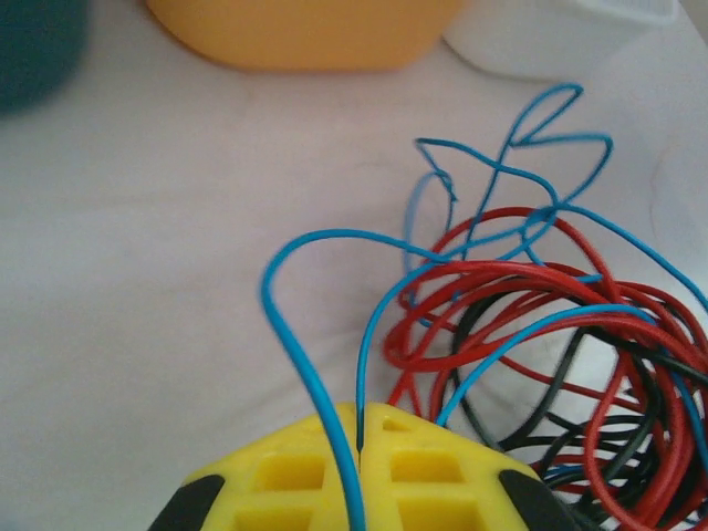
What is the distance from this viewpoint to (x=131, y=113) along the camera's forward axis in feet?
0.509

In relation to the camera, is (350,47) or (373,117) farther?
(373,117)

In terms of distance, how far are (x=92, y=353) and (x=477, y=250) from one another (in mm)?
160

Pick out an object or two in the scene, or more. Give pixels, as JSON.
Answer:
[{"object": "blue cable", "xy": [370, 326]}]

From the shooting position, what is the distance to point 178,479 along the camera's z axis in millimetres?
122

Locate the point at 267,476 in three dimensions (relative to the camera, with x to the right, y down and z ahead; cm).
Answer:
(-1.4, 3.3, 6.8)

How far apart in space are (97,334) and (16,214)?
0.044 meters

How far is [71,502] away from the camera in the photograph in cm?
11.0

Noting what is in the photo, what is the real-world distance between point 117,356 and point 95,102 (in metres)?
0.090

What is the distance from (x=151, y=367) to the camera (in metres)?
0.129

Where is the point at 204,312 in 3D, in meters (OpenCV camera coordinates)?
(-0.049, 0.016, 0.142)

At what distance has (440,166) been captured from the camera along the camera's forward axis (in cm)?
21.7

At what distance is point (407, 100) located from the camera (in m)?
0.224

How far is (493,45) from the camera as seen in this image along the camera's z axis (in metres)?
0.239

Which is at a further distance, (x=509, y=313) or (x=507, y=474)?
(x=509, y=313)

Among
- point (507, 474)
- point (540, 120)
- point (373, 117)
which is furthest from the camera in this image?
point (540, 120)

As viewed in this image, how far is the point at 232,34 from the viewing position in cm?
16.0

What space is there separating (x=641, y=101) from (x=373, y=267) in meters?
0.315
